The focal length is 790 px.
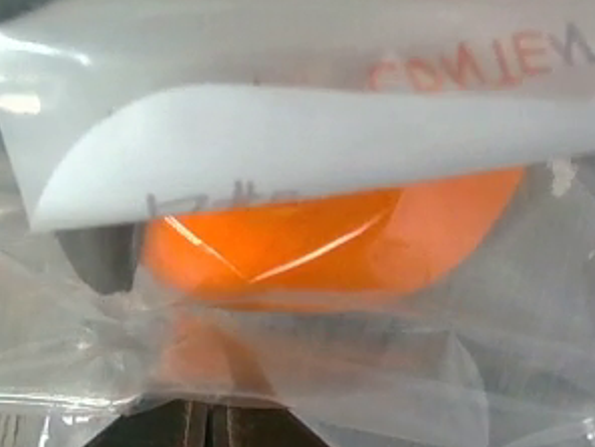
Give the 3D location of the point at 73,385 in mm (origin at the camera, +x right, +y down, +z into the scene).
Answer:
(-55, 39, 187)

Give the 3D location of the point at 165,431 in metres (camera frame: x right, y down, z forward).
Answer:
(-0.016, 0.025, 0.094)

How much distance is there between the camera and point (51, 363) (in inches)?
7.36

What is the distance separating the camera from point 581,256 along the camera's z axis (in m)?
0.20

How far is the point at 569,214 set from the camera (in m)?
0.19

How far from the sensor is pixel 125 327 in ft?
0.60

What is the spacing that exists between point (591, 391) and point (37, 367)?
0.451 ft

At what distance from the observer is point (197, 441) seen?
0.09 meters

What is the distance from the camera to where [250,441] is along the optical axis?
9.2 centimetres

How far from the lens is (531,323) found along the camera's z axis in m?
0.20

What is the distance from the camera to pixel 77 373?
0.19m

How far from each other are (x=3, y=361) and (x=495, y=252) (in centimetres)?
12.2

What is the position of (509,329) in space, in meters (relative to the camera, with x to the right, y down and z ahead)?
(0.051, 0.026, 0.196)

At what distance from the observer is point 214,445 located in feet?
0.31
